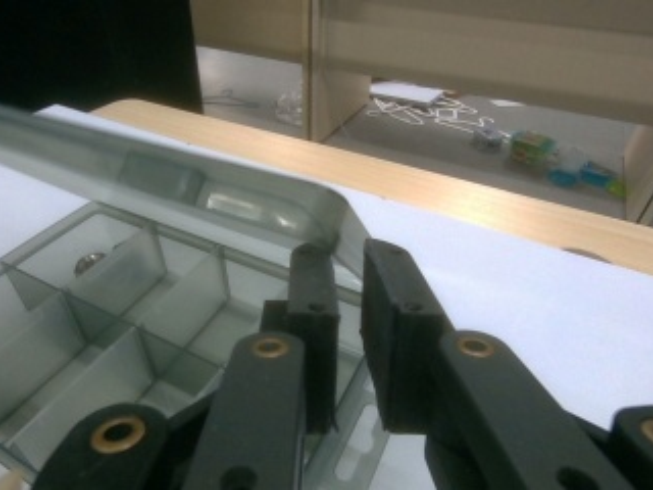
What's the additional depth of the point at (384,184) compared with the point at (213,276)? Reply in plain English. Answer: Depth difference is 17.4 cm.
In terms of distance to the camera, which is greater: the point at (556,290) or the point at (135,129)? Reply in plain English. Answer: The farther one is the point at (135,129).
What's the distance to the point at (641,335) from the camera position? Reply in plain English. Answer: The camera is 25.5 cm from the point at (641,335).
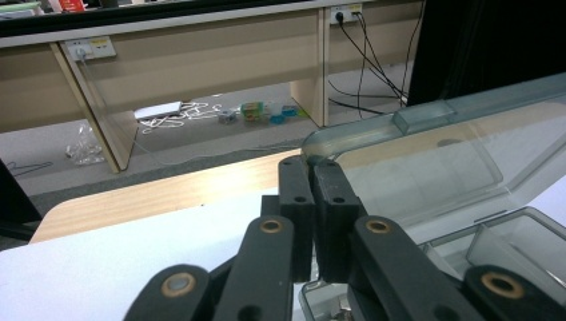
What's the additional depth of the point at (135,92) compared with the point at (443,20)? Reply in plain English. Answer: Depth difference is 24.5 cm.
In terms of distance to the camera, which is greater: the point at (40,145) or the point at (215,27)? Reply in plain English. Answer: The farther one is the point at (40,145).
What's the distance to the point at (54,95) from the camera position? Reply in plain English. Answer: The camera is 127.8 cm from the point at (54,95).
